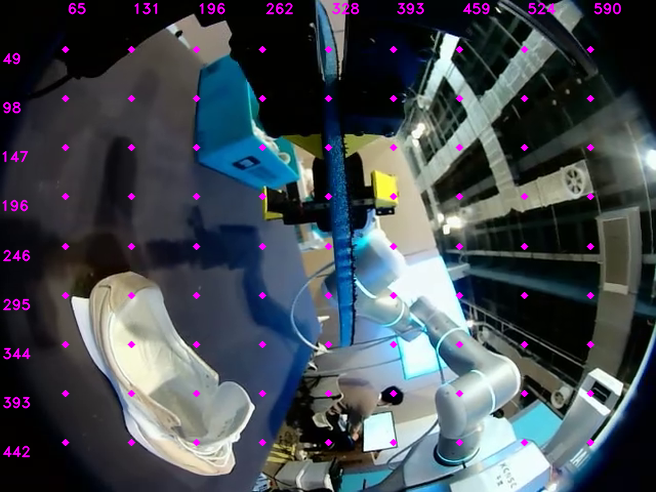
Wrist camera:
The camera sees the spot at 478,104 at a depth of 3.32 m.
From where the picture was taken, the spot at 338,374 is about 1.85 m away.
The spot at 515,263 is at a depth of 3.56 m.
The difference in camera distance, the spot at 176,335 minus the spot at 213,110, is -0.20 m.
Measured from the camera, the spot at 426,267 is 1.95 m away.
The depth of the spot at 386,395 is 1.68 m.
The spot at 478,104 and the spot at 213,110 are 5.48 m apart.
